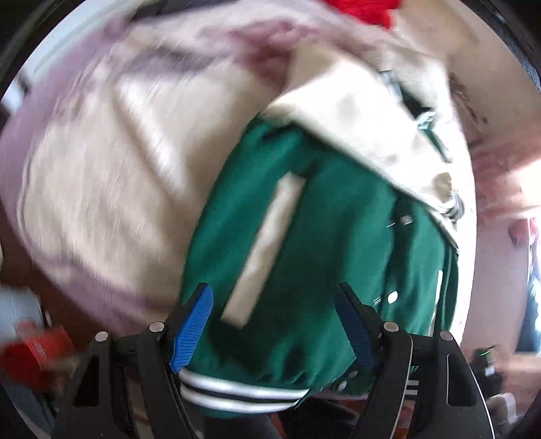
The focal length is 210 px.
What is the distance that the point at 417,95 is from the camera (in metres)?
0.305

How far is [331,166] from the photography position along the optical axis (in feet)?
0.808

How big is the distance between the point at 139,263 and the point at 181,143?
147 millimetres

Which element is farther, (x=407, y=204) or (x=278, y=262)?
(x=407, y=204)

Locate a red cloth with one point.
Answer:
[366, 10]

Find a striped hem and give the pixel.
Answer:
(237,393)

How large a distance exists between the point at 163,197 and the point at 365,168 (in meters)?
0.266

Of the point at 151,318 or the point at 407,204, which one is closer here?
the point at 151,318

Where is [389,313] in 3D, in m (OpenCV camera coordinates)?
(0.172, 0.126, 0.251)

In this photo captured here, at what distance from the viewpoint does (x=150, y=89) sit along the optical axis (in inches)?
9.58

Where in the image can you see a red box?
(34, 352)

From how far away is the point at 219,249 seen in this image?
19.2 cm

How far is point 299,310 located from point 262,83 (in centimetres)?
33.0

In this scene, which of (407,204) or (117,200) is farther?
(407,204)

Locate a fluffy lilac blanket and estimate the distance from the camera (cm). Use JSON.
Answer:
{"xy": [112, 162], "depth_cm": 18.5}

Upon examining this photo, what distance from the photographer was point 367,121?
0.847 feet

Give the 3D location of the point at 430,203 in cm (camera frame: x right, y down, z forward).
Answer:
(30.3, -4.7, 31.1)

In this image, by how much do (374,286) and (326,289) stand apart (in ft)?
0.270

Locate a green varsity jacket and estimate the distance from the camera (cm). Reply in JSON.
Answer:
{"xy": [325, 237], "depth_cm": 22.0}

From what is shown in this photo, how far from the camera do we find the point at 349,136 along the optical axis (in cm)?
24.8

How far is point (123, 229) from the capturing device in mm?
186

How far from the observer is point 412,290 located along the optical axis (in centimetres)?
25.9
